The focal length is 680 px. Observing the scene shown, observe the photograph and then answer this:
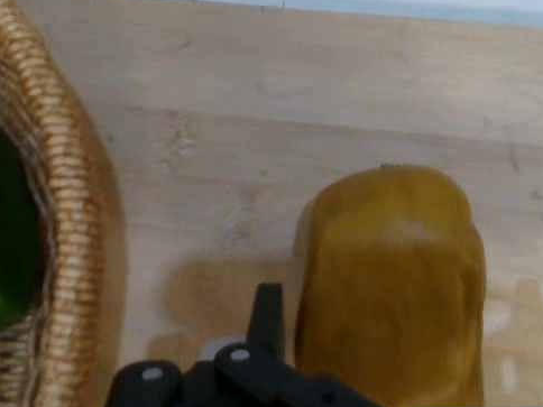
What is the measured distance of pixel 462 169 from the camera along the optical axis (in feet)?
0.79

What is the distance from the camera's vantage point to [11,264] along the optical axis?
217mm

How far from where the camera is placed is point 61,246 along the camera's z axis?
0.17 metres

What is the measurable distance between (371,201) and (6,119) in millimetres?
137

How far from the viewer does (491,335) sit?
9.05 inches

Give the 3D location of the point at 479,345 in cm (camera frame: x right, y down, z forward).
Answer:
(5.9, 4.1, 19.3)

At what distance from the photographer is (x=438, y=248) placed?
19.1 centimetres

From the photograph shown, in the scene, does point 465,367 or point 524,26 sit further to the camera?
point 524,26

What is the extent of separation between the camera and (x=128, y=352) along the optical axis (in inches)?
9.66

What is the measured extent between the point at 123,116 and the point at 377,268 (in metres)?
0.12

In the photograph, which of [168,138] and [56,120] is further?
[168,138]

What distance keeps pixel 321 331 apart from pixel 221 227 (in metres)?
0.07

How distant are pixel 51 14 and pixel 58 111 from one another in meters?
0.11

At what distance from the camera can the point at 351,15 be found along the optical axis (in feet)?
0.85

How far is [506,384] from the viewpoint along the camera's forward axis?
22.6cm

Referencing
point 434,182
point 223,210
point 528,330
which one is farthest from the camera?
point 223,210

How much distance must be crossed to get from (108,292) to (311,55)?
116mm

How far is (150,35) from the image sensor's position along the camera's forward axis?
26.7 centimetres

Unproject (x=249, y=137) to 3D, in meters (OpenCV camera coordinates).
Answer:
(-0.008, -0.025, 0.254)

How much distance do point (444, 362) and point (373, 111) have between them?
0.336 feet

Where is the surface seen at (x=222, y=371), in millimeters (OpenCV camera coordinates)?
(-9, 30, 124)

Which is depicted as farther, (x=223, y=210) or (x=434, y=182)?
(x=223, y=210)

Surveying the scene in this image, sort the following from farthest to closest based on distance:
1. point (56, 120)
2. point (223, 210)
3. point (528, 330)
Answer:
point (223, 210)
point (528, 330)
point (56, 120)
